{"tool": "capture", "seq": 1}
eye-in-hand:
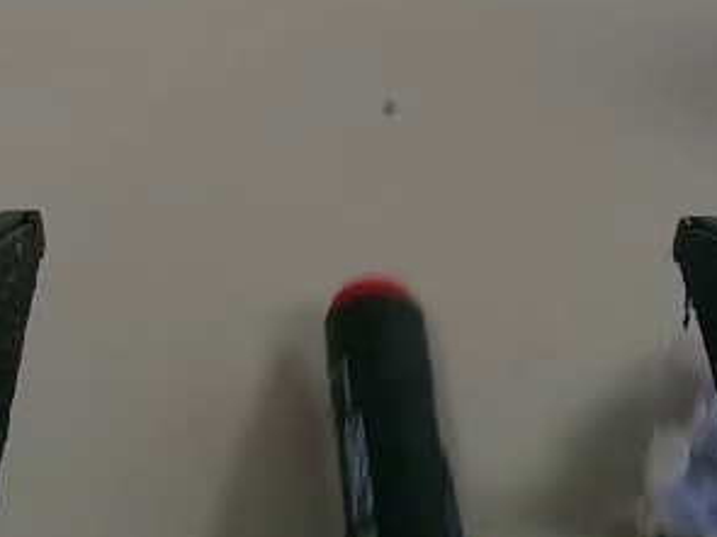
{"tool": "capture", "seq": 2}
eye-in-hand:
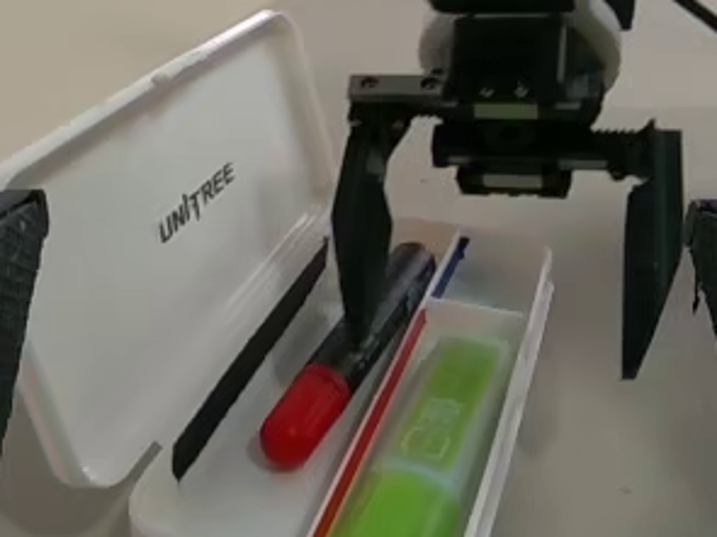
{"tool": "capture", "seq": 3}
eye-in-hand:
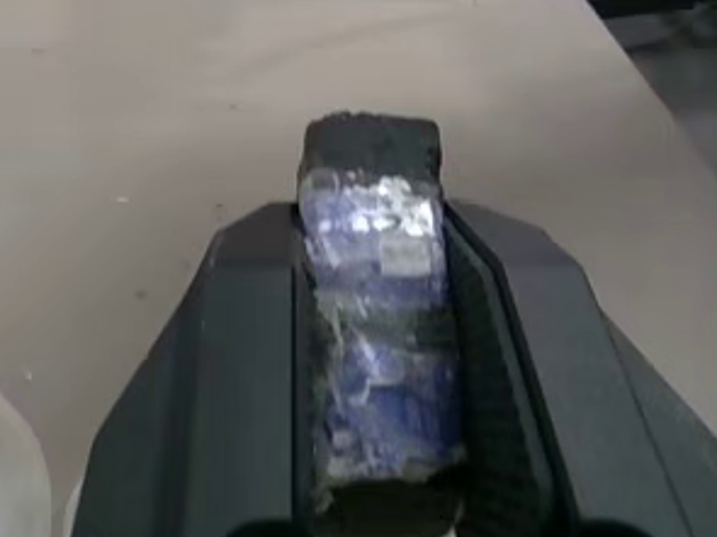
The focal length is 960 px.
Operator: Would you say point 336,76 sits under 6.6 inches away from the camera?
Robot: No.
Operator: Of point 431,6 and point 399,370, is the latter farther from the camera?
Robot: No.
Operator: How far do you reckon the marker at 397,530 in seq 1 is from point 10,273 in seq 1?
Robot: 2.9 inches.
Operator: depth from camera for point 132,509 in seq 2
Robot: 9.4 inches.
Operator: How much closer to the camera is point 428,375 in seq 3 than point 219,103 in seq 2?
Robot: 9.5 inches.
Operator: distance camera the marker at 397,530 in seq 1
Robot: 5.7 inches.
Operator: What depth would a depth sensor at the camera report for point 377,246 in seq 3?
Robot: 3.6 inches.
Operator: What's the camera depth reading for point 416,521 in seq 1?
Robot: 5.7 inches.
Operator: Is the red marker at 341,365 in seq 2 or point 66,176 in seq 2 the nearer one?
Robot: Point 66,176 in seq 2.
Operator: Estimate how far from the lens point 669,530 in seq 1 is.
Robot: 5.8 inches.
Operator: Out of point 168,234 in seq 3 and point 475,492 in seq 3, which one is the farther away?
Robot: Point 168,234 in seq 3.
